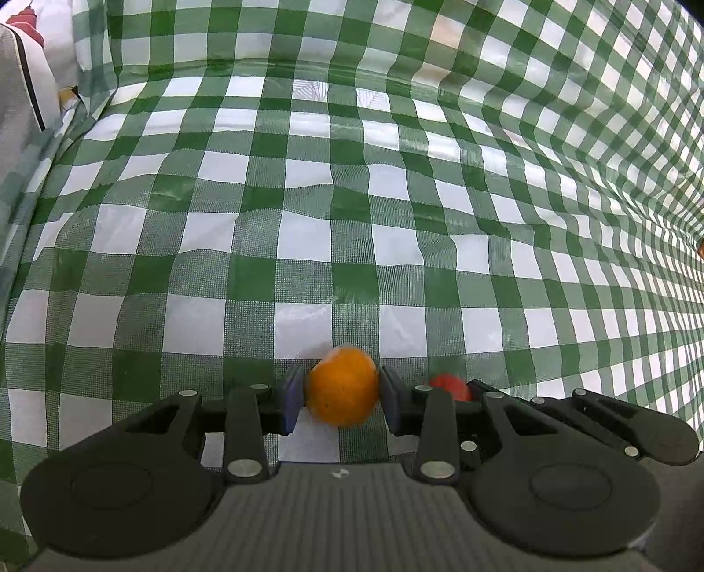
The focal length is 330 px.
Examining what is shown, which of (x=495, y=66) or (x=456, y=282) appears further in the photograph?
(x=495, y=66)

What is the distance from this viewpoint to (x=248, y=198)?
0.653 feet

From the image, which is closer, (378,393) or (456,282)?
(378,393)

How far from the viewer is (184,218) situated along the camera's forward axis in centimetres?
18.0

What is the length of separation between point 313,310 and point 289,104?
0.620 ft

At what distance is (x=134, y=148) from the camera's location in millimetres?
195

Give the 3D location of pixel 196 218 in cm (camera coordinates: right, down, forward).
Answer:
(-9.0, -4.6, 18.3)

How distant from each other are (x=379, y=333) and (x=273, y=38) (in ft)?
0.910

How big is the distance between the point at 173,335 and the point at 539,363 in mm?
246

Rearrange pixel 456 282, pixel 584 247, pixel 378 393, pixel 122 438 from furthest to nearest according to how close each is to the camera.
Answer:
pixel 584 247 → pixel 456 282 → pixel 378 393 → pixel 122 438

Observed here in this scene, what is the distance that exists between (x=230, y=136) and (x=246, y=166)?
1.44 inches

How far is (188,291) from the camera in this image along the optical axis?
0.542ft

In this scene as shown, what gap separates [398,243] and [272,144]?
120mm

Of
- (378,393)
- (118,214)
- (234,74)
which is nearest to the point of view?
(378,393)

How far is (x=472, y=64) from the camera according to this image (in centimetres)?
26.8

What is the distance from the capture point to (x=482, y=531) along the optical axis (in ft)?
0.130

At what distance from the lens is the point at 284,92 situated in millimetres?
258

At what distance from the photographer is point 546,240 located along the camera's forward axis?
0.265 metres

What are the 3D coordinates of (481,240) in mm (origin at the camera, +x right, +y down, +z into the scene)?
(107, -41, 237)

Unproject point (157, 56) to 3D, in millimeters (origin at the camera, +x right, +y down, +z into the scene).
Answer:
(-179, -229, 215)

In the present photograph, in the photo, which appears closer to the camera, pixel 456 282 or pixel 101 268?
pixel 101 268

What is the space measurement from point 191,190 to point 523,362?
0.848ft

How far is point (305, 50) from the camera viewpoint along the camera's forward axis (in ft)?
0.815
